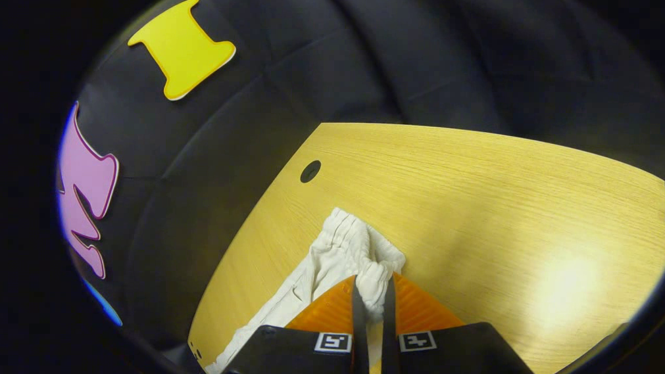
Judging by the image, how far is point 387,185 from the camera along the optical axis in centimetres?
25.6

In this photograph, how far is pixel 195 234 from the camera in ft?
1.346

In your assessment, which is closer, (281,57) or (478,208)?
(478,208)

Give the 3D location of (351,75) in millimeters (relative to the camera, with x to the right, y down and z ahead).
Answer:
(34, -297, 430)

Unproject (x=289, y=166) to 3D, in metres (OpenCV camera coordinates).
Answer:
(-0.103, -0.053, 0.485)

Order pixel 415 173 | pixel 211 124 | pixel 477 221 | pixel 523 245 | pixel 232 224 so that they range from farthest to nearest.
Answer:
pixel 232 224, pixel 211 124, pixel 415 173, pixel 477 221, pixel 523 245

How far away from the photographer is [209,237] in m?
0.433

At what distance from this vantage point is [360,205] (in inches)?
10.44

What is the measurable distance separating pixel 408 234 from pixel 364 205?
0.081 meters

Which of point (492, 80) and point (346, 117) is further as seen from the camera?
point (346, 117)

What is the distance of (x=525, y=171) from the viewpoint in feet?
0.443

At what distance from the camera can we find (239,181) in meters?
0.441

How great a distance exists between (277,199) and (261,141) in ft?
0.479

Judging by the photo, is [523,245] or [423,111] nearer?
[523,245]

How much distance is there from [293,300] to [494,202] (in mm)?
220

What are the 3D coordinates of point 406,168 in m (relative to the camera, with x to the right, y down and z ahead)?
(0.092, -0.026, 0.251)

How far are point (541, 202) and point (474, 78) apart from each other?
307 millimetres

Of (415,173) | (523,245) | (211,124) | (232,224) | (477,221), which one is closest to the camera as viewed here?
(523,245)

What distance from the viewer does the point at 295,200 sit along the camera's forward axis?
1.274ft

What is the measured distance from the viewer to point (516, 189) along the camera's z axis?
0.442 feet

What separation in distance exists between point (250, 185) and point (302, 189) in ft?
0.493

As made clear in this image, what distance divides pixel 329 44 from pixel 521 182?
0.479 meters

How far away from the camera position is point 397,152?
0.917ft
